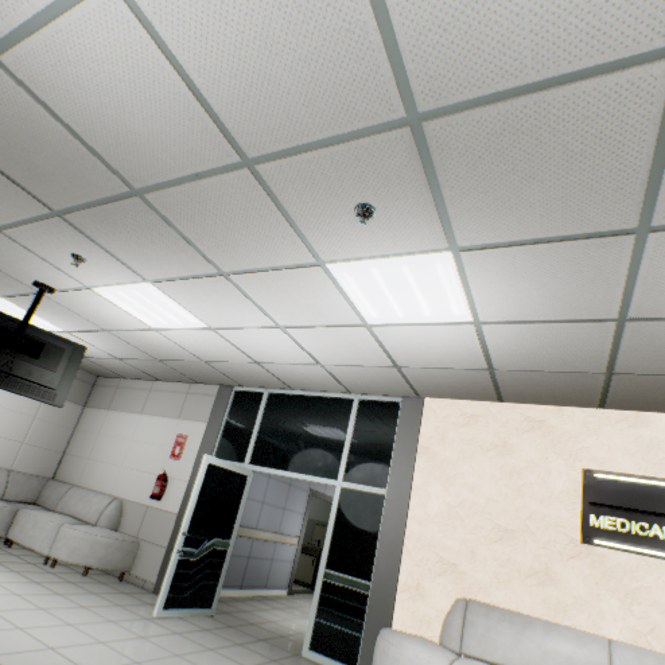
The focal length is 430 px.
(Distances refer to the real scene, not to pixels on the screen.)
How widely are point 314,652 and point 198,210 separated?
16.3 ft

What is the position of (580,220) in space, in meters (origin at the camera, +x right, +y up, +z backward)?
(1.36, 0.61, -2.49)

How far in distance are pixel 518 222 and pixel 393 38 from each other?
1250 mm

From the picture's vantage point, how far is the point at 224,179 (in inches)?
109

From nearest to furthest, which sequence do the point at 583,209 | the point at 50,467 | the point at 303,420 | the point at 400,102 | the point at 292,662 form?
1. the point at 400,102
2. the point at 583,209
3. the point at 292,662
4. the point at 303,420
5. the point at 50,467

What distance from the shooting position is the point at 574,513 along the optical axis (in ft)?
14.6

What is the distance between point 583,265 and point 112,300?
15.4ft

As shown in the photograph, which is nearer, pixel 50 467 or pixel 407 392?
pixel 407 392

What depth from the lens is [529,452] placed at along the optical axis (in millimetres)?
4878

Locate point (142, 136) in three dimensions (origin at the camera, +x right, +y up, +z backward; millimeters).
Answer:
(-1135, 1150, -2589)

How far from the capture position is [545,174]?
2272 mm

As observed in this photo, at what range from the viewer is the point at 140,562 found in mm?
6352

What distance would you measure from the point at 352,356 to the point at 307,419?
188cm

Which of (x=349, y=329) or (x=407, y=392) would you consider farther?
(x=407, y=392)

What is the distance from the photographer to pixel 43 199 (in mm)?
3395

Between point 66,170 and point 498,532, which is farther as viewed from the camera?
point 498,532

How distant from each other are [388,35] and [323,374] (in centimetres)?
428

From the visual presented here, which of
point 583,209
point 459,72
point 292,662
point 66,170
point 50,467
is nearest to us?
point 459,72

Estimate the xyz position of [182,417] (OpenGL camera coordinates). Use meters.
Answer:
(-2.66, -1.53, -7.41)

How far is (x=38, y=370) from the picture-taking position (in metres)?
4.95

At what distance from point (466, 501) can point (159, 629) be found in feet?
12.2

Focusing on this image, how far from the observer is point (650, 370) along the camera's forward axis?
3.82 metres

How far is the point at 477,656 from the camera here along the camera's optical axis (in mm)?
3919
